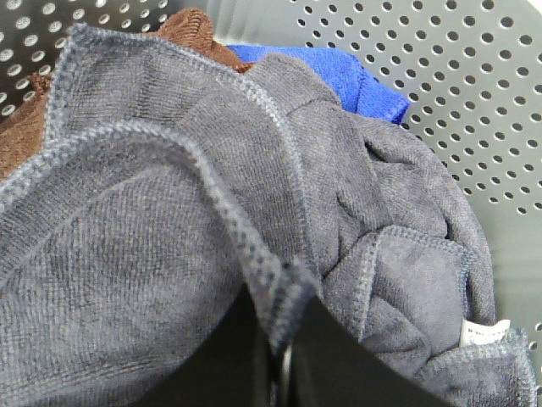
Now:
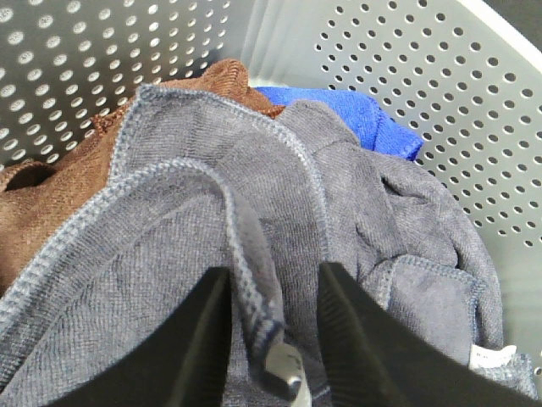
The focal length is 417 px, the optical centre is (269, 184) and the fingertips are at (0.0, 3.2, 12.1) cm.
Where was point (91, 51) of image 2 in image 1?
out of view
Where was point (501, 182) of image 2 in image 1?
[494, 145]
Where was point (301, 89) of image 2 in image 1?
[276, 47]
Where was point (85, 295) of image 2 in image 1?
[12, 281]
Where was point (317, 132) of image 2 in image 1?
[291, 89]
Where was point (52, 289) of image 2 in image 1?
out of view
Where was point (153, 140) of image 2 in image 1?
[96, 96]
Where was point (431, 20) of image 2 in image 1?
out of view
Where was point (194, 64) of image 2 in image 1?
[150, 15]
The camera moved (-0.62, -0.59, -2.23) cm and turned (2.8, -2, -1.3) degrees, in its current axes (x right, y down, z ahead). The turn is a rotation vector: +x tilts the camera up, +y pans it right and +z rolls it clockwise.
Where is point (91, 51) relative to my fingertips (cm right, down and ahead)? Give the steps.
In image 1: out of view, so can't triangulate
Depth by eye ≈ 15.9 cm
Right of the camera = (x − centre x) × depth / focal length = (91 − 269) × 15.9 / 417 = -6.8 cm
Down from the camera = (y − centre y) × depth / focal length = (51 − 184) × 15.9 / 417 = -5.1 cm
From the fingertips = (right, down, depth) − fingertips = (-6.8, -5.1, 15.9) − (0.0, 3.2, 12.1) = (-6.8, -8.3, 3.8) cm
Would closing now pinch that exact spot? no
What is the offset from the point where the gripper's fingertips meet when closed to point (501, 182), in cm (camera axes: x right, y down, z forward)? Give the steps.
In image 1: (494, 145)
Lens distortion: small
Without the rotation = (494, 145) rotated by (-2.8, 2, 1.3) degrees = (513, 170)
Disparity in x = 513 − 501 = 12 px
Pixels from centre = 513 − 269 = 244 px
Depth = (focal length × move right − pixels from centre × move ahead) / disparity = (417 × (-0.62) − 244 × (-2.23)) / 12 = (-258.54 − (-544.12)) / 12 = 285.58 / 12 = 23.8 cm
Right of the camera = (x − centre x) × depth / focal length = (501 − 269) × 23.8 / 417 = 13.2 cm
Down from the camera = (y − centre y) × depth / focal length = (182 − 184) × 23.8 / 417 = -0.1 cm
From the fingertips = (right, down, depth) − fingertips = (13.2, -0.1, 23.8) − (0.0, 3.2, 12.1) = (13.2, -3.3, 11.7) cm
Would closing now pinch that exact spot? no
